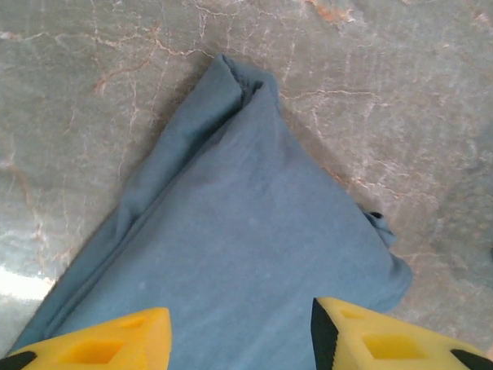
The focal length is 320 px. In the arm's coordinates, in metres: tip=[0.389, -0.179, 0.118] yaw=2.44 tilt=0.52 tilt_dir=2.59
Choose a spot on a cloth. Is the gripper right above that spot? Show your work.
Cloth: at (228, 230)
Going straight down, the gripper lands at: (159, 214)
Offset right in the image ≈ 0.036 m
Offset up in the image ≈ -0.017 m
Image right, in the arm's axes = (cos(yaw), sin(yaw)) = (cos(2.44), sin(2.44)) = (-0.764, 0.645)
Image up, in the arm's axes = (-sin(yaw), cos(yaw)) = (-0.645, -0.764)
Move = offset right * image right + offset up * image up = 0.036 * (-0.764, 0.645) + (-0.017) * (-0.645, -0.764) = (-0.017, 0.036) m
New position = tip + move = (0.389, -0.179) + (-0.017, 0.036) = (0.372, -0.143) m
Length of the move = sqrt((-0.017)^2 + 0.036^2) = 0.040 m
Lined up (within 0.02 m)? 0.040 >= 0.02, so no
